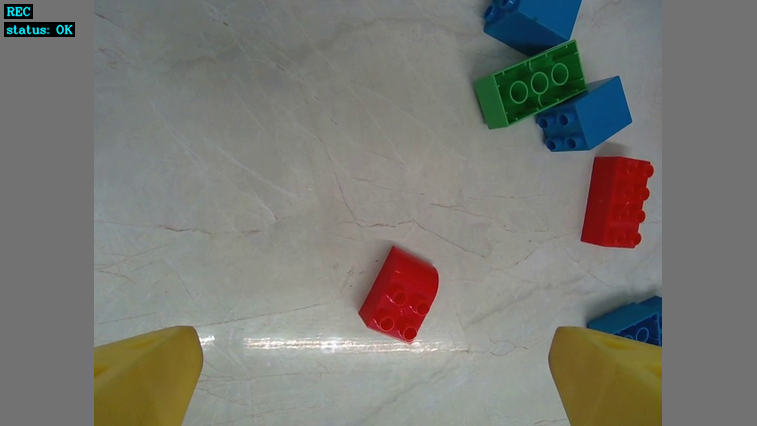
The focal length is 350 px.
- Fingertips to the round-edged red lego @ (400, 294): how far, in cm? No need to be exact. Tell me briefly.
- 11 cm in a straight line.
